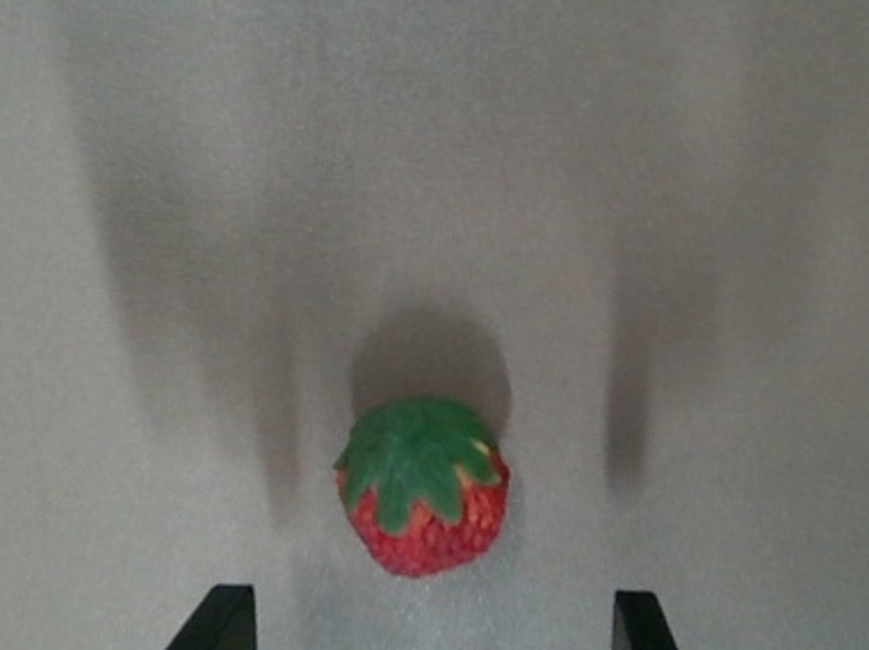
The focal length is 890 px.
Before I pick it up, is the strawberry at pixel <423, 475> wider than 0.013 m? Answer: Yep
